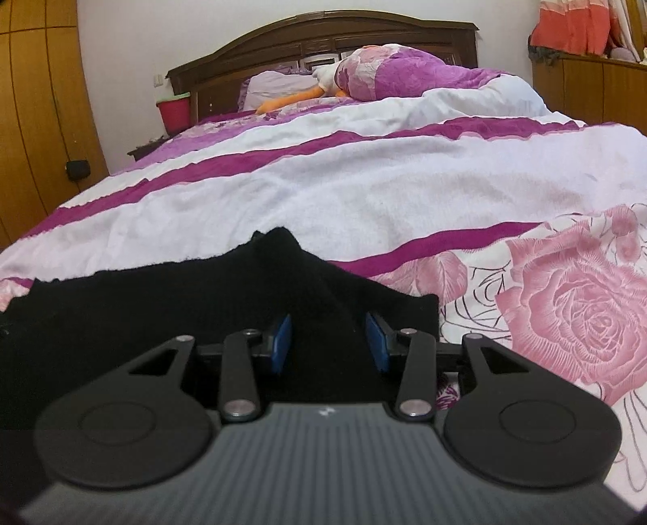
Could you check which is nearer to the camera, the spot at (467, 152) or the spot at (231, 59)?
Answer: The spot at (467, 152) is closest.
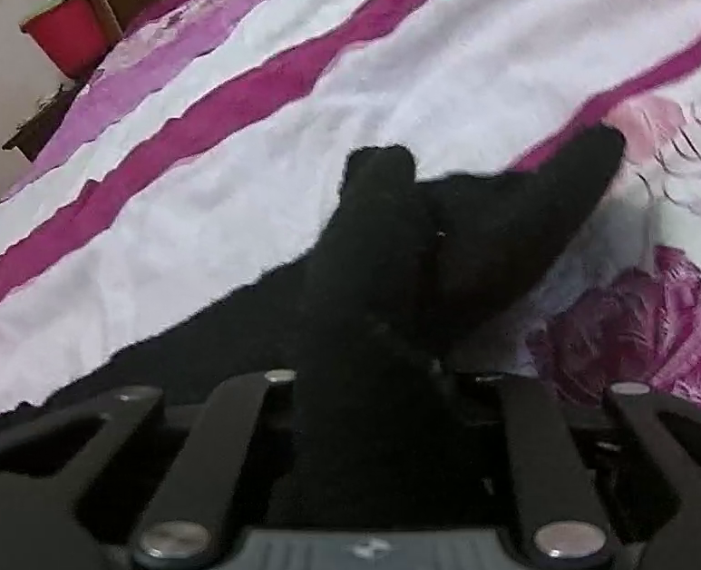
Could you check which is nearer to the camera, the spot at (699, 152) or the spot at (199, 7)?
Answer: The spot at (699, 152) is closest.
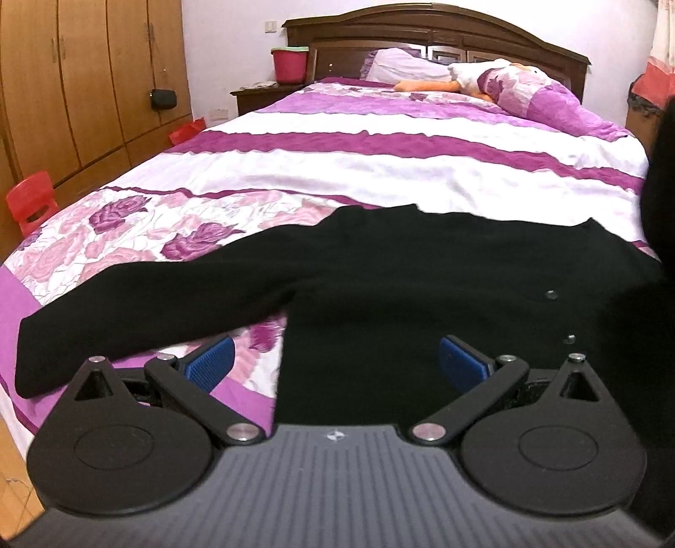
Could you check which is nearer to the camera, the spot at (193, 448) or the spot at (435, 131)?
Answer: The spot at (193, 448) is closest.
